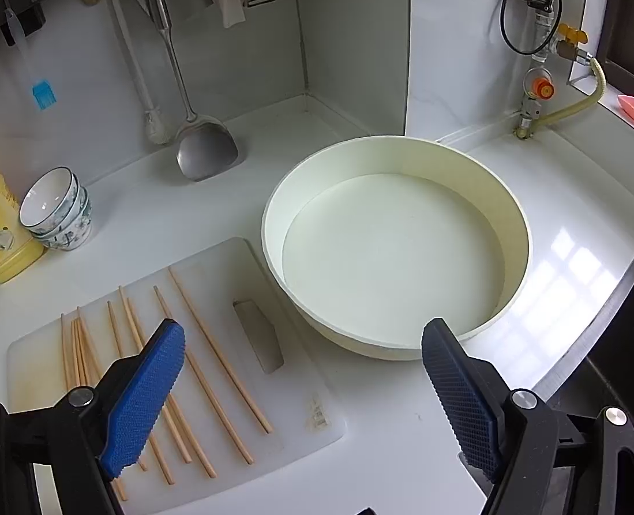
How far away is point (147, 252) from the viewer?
1.490ft

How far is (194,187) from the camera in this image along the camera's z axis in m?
0.530

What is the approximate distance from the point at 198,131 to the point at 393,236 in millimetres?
318

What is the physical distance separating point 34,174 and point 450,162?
2.095 ft

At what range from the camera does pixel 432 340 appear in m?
0.107

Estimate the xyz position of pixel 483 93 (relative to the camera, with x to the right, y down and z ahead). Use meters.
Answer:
(0.264, -0.253, 0.470)

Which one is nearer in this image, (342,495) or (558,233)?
(342,495)

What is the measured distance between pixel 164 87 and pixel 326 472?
55.7cm

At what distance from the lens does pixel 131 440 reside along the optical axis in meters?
0.072

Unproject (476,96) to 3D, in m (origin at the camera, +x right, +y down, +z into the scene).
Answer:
(0.248, -0.245, 0.467)

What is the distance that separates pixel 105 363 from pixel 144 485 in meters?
0.148

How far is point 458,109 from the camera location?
1.528ft

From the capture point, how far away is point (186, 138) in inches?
18.86

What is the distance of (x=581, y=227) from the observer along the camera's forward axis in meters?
0.419

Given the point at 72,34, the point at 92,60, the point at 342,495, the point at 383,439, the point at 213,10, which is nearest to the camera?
the point at 342,495

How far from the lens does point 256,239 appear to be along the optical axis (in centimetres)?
45.4

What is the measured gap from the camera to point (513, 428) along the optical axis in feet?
0.220

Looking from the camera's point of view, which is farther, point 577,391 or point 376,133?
point 376,133

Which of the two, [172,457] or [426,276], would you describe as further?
[426,276]

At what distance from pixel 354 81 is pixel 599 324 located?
480 mm

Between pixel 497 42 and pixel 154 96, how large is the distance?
53.6 centimetres

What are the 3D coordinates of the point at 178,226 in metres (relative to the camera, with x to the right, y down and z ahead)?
(-0.198, -0.043, 0.480)

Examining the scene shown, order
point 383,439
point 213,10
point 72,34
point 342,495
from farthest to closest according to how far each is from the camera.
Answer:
1. point 213,10
2. point 72,34
3. point 383,439
4. point 342,495
